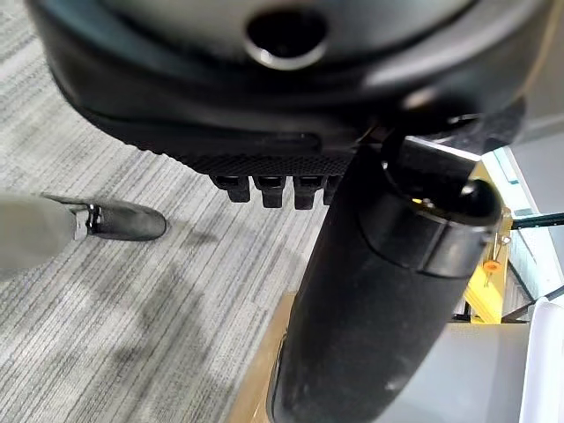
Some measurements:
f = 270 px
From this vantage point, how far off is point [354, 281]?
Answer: From the lens, point [354, 281] is about 0.068m away.
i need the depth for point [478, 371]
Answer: Seen from the camera, point [478, 371] lies at a depth of 0.287m.
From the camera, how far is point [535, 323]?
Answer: From the lens, point [535, 323] is about 0.263m away.
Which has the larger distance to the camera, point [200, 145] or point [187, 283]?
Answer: Between point [200, 145] and point [187, 283], the more distant from the lens is point [187, 283].
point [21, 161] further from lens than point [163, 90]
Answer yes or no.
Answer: yes
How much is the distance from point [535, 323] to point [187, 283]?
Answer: distance from point [535, 323] to point [187, 283] is roughly 0.535m
